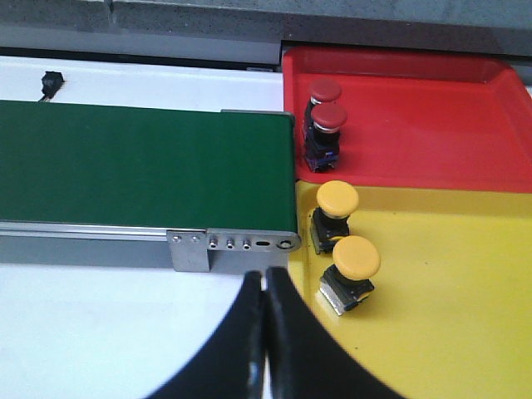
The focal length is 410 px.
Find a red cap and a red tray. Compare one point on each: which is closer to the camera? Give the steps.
Red cap: at (326, 91), depth: about 44.7 cm
Red tray: at (438, 120), depth: about 53.8 cm
Comparison: 44.7 < 53.8
Answer: red cap
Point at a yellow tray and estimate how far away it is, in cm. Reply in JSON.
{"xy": [442, 328], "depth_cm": 36.4}
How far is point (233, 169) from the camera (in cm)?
38.3
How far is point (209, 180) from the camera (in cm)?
37.3
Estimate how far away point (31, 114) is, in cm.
41.5
